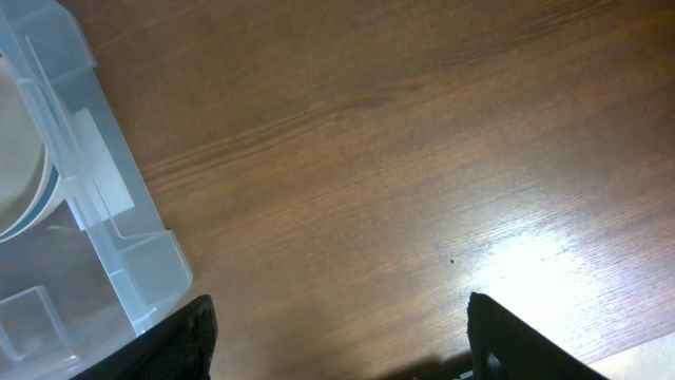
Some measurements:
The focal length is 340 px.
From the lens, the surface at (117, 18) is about 39 cm away.
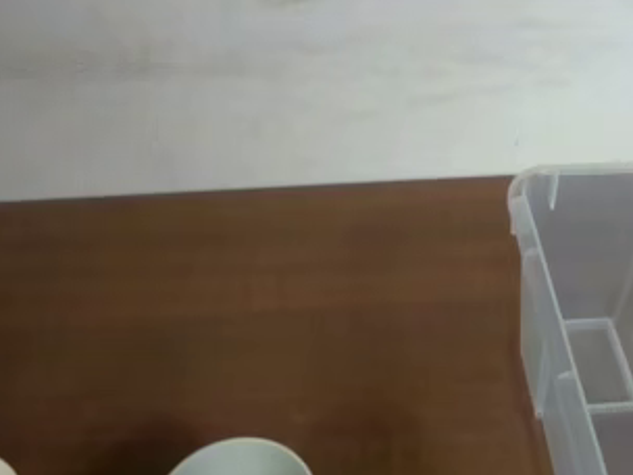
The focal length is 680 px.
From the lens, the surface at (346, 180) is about 63 cm away.
